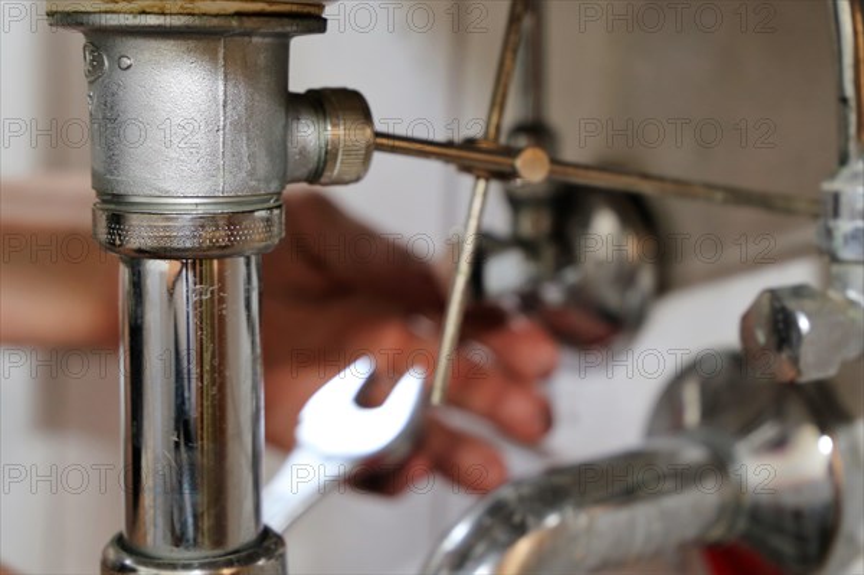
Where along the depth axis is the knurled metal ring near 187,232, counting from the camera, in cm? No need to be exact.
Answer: 38 cm.
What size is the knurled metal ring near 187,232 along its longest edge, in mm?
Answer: 40 mm.
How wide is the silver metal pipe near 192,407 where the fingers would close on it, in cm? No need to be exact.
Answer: 3 cm.
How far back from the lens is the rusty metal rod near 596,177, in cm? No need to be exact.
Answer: 47 cm.
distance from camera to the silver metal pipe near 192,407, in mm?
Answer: 395 mm.
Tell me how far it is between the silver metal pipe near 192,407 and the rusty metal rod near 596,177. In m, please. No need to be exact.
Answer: 0.13 m.
